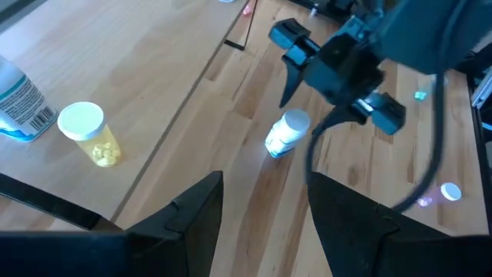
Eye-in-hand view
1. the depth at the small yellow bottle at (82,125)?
15.7 cm
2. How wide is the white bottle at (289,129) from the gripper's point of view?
4.1 cm
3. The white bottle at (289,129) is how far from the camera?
34.2 cm
